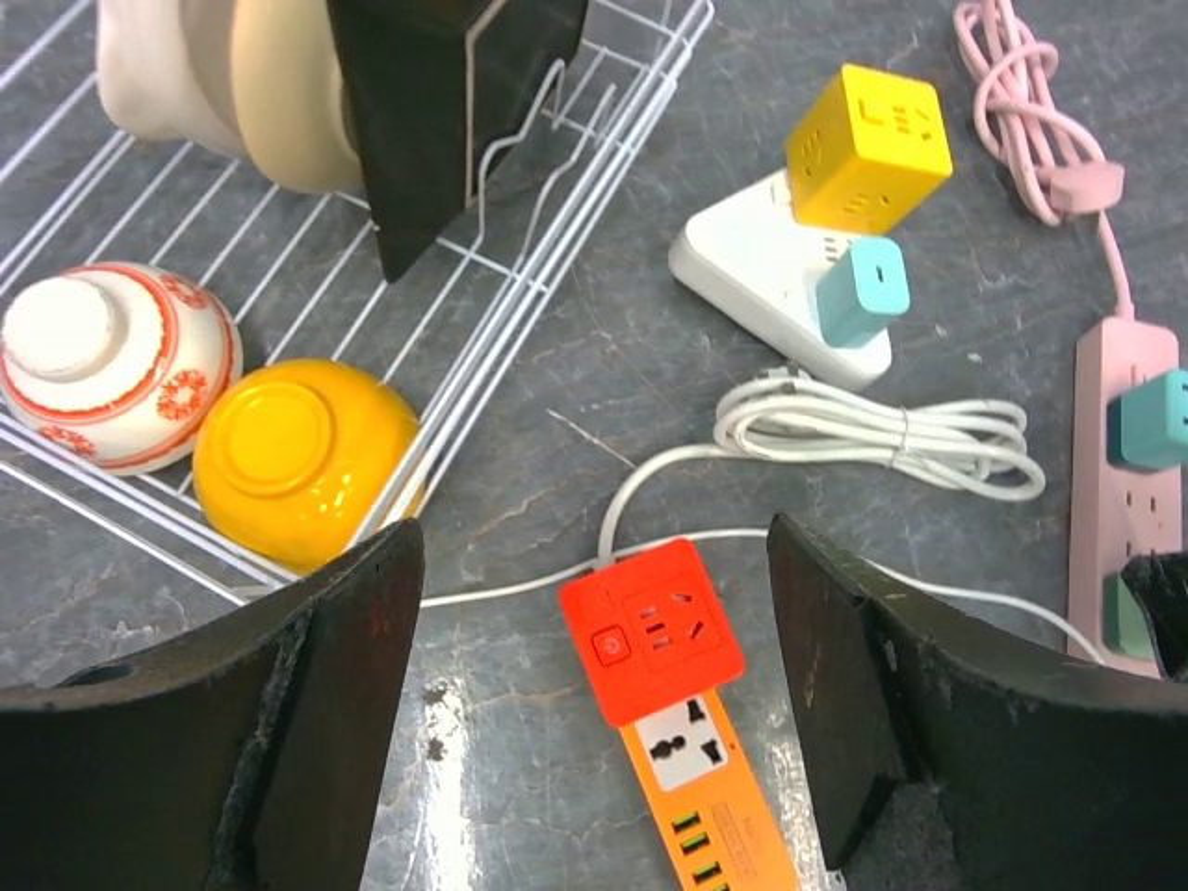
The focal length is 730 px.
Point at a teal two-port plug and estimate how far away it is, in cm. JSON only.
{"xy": [1148, 416], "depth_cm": 35.7}
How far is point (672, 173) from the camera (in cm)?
46.2
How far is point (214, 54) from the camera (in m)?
0.330
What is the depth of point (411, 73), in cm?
26.2
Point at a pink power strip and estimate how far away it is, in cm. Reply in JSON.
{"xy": [1123, 511], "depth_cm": 37.5}
